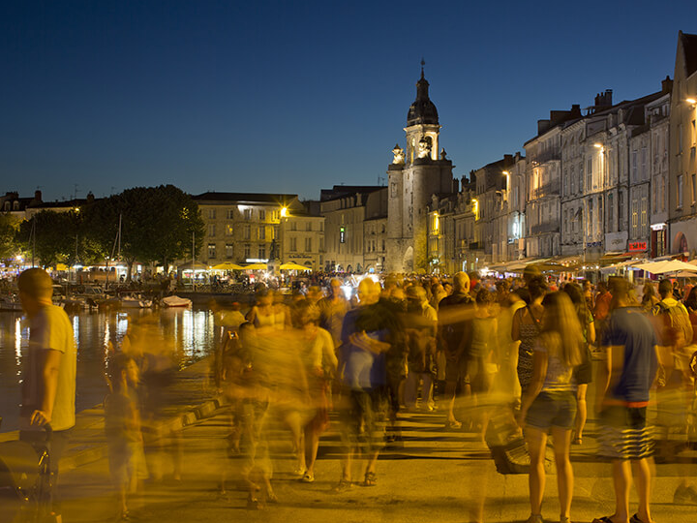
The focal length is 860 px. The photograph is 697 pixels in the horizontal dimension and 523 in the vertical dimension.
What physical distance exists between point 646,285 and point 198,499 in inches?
337

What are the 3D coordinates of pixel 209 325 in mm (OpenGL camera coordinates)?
(-5891, -2731, -36576)

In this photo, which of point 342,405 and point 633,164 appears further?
point 633,164

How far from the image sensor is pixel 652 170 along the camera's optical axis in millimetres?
44757

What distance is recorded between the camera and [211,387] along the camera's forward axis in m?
14.4

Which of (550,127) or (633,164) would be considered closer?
(633,164)

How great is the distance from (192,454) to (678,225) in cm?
3524

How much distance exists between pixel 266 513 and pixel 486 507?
186 cm

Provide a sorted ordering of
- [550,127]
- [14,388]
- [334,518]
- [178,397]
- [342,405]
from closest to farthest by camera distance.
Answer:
[334,518], [342,405], [178,397], [14,388], [550,127]

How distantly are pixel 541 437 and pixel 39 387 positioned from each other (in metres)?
3.55

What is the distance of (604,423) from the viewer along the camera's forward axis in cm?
672

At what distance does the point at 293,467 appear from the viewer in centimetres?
909

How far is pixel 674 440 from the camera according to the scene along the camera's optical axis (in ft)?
32.2

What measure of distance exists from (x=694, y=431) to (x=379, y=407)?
4.33 meters

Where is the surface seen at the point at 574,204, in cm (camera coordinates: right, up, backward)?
(1489, 373, -5664)

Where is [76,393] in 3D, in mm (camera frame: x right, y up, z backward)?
(-4783, -2328, -15207)

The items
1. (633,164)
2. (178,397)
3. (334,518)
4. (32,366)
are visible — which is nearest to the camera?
(32,366)

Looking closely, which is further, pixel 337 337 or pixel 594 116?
pixel 594 116

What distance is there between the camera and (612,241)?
49.7 meters

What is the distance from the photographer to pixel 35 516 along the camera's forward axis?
5577 millimetres

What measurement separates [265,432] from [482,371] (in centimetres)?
275

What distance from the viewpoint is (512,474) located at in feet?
28.3

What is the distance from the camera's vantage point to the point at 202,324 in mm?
37204
